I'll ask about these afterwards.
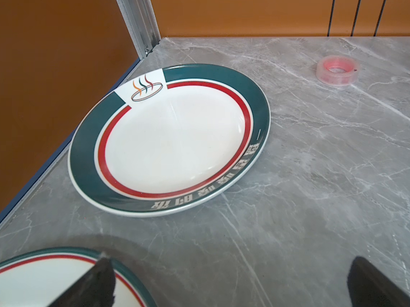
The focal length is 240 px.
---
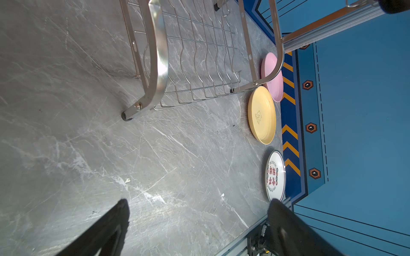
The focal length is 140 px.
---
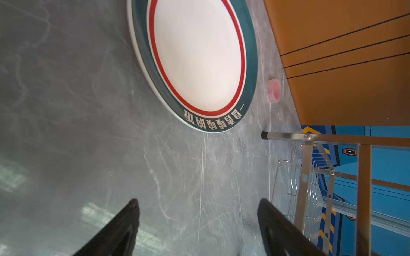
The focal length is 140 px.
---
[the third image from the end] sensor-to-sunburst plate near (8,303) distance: 16.1 cm
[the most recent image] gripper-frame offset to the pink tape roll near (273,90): 16.5 cm to the right; 1.2 cm up; 24.9 cm forward
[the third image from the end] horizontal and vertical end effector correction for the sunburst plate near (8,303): 14.8 cm to the left; 7.9 cm down
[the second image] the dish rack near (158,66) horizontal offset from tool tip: 3.3 cm to the left
